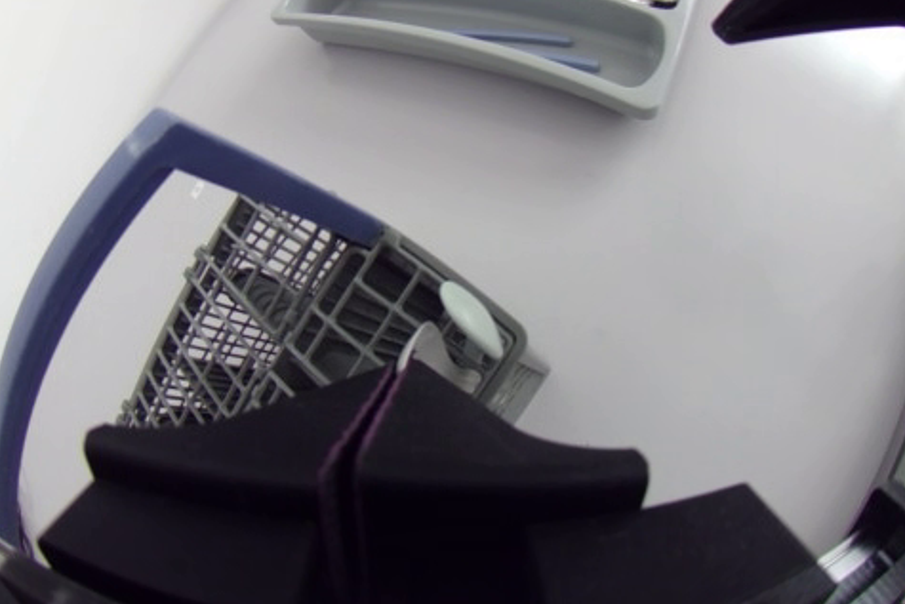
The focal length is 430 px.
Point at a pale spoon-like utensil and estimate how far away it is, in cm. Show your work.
Location: (467, 311)
Edge pixels: (441, 284), (504, 353)
Apparent size = sqrt((504 - 441)^2 + (353 - 284)^2) = 93 px
Actual size ≈ 2.6 cm
Distance from the camera = focal length * actual size / apparent size = 430 * 2.6 / 93 = 12.0 cm
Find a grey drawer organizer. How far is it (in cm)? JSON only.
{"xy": [477, 42], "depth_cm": 26.0}
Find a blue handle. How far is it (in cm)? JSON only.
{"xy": [56, 292], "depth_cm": 7.0}
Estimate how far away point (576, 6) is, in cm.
26.2
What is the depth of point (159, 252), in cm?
41.0
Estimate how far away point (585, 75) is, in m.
0.232
